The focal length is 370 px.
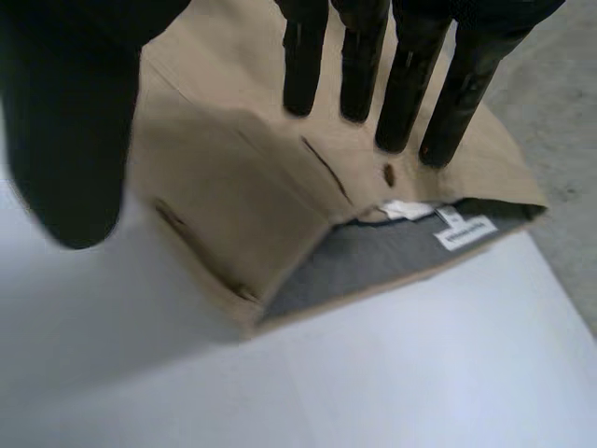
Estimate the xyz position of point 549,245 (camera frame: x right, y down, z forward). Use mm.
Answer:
(373, 37, 533)

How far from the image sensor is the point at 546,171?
1.753ft

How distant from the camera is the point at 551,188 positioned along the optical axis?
0.530m

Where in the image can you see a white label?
[464, 231]

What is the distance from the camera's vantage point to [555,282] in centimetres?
53.0

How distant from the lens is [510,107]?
1.847 ft

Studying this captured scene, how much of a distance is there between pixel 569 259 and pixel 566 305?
66mm

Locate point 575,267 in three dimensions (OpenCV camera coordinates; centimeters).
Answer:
(39.5, 6.6, 51.4)

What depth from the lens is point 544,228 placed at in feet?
1.766

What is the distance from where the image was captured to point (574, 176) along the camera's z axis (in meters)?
0.514

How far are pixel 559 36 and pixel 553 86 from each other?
0.228 feet

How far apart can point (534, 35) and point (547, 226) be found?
28.6 cm

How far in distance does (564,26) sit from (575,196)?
0.796 ft

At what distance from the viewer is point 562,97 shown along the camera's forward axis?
521 millimetres

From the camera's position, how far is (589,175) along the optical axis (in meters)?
0.503
